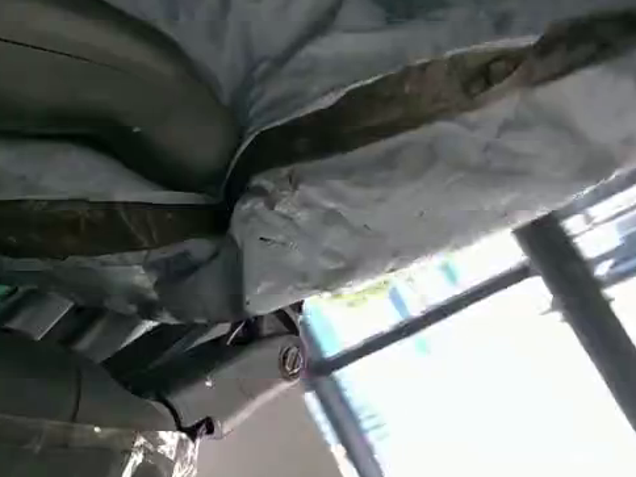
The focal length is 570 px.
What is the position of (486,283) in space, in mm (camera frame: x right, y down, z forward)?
(643, 175, 2291)

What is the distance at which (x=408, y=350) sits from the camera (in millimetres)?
2411

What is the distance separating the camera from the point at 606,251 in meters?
2.234

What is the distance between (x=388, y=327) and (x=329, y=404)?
0.427 m

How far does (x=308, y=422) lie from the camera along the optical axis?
2441mm

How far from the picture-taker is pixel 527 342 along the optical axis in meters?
2.234

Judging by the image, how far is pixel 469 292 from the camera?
2.313m

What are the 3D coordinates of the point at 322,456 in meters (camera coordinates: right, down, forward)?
(0.015, 0.928, 2.407)

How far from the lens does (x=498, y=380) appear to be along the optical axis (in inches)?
89.45

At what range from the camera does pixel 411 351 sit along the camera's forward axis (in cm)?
240.5

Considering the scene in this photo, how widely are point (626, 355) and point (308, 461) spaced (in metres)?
1.282

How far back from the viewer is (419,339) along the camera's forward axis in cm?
239.2

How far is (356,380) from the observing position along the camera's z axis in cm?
248.7

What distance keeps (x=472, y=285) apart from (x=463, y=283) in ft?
0.119

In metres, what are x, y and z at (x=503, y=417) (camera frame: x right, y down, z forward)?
(0.706, 0.690, 2.263)
